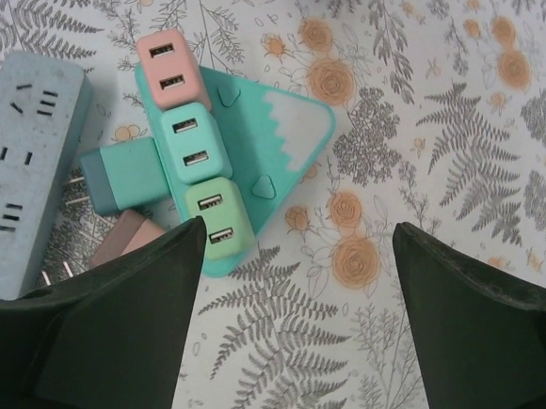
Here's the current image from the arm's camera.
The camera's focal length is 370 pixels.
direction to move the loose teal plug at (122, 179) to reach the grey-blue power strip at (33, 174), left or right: left
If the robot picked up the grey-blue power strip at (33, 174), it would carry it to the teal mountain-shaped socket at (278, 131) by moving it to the right in the frame.
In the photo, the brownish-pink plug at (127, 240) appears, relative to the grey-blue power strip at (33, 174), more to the right.
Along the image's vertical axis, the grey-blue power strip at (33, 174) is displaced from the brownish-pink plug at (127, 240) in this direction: up.
